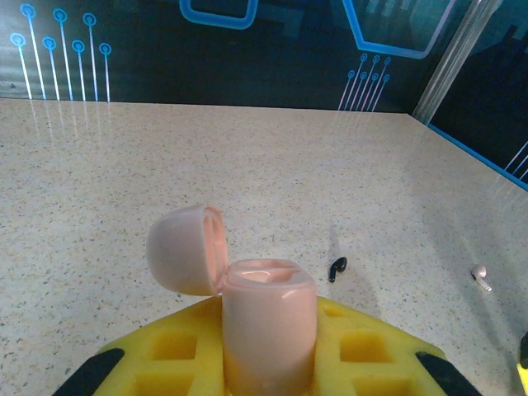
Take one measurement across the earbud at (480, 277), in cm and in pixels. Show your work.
Actual size ≈ 2.9 cm
Edge pixels: (476, 264), (483, 288)
Size in pixels = √((483 − 476)² + (288 − 264)²) = 25 px
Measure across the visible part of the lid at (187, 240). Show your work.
Actual size ≈ 1.8 cm
Edge pixels: (187, 208), (187, 294)
Size in pixels = 294 − 208 = 86 px
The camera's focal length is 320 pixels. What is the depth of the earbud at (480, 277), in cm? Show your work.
Depth = focal length × actual size ÷ size in pixels = 320 × 2.9 ÷ 25 = 37.1 cm
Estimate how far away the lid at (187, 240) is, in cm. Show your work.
Depth = focal length × actual size ÷ size in pixels = 320 × 1.8 ÷ 86 = 6.7 cm
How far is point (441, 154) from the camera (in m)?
0.694
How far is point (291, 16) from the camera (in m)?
0.589
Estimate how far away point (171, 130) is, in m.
0.515
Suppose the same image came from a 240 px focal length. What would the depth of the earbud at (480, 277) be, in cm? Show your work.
Depth = focal length × actual size ÷ size in pixels = 240 × 2.9 ÷ 25 = 27.8 cm
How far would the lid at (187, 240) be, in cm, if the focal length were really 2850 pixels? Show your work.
Depth = focal length × actual size ÷ size in pixels = 2850 × 1.8 ÷ 86 = 59.7 cm
